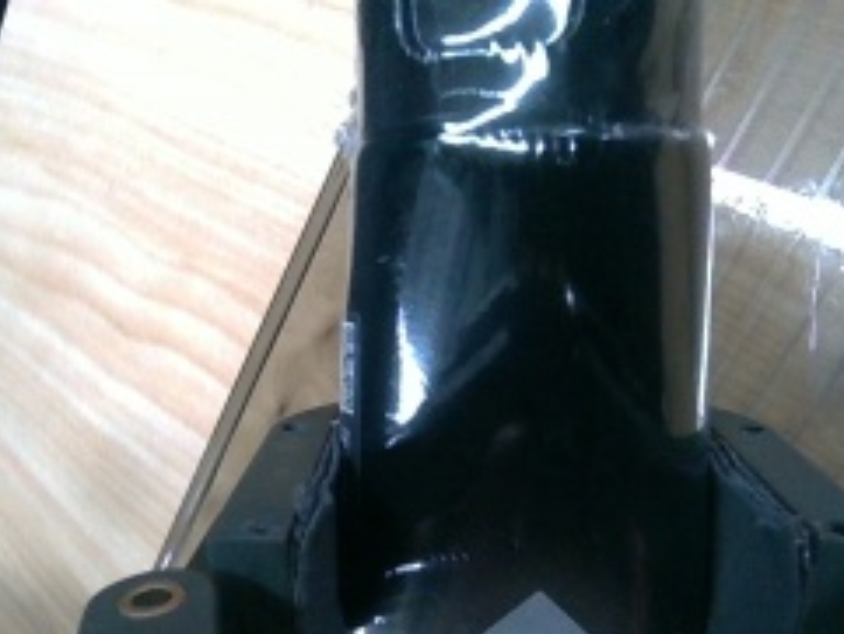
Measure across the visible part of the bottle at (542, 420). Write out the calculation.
Physical size ≈ 4.0 cm
Edges: (341, 417), (701, 423)
Apparent size = √((701 - 341)² + (423 - 417)²) = 360 px
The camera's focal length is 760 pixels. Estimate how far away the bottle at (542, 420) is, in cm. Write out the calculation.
Distance = focal length × physical size / apparent size = 760 × 4.0 / 360 = 8.4 cm
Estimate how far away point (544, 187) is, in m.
0.07
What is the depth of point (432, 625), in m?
0.08
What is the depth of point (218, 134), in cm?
23.1
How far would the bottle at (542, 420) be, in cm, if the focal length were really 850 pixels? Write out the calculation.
Distance = focal length × physical size / apparent size = 850 × 4.0 / 360 = 9.4 cm
